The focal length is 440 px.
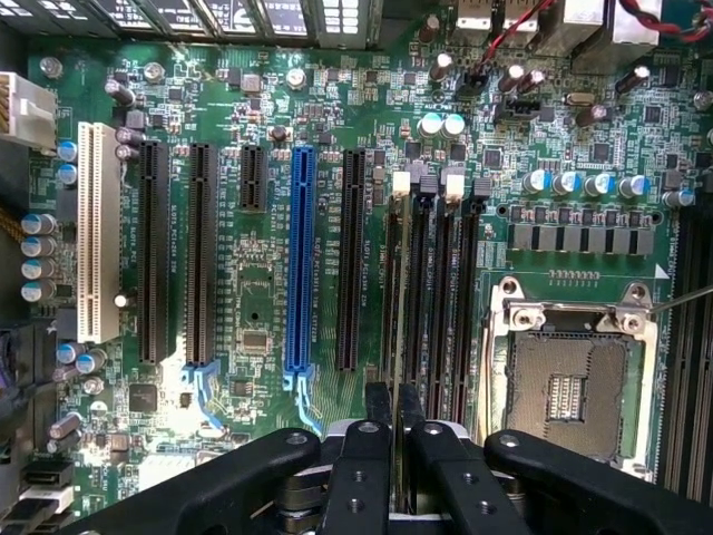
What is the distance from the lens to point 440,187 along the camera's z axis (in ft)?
0.591

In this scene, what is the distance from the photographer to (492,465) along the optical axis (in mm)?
100

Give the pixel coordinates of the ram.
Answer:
(394, 313)

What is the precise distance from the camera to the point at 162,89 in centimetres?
17.7

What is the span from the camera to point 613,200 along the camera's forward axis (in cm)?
18.3

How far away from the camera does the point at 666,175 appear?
0.594ft

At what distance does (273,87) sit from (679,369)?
0.685ft

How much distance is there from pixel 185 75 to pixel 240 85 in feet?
0.074

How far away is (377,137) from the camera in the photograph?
18.0cm

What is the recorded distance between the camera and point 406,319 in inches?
7.22

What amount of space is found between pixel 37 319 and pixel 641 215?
0.839ft

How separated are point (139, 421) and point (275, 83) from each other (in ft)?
0.505

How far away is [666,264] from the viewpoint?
0.609 feet

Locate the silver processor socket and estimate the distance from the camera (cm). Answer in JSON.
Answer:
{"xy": [569, 385], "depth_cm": 18.8}

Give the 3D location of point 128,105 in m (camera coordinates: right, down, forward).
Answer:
(-0.092, -0.068, 0.177)

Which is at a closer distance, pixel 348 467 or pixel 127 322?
pixel 348 467

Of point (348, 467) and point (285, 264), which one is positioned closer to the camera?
point (348, 467)

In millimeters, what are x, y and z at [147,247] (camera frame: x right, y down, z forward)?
(-83, -10, 175)
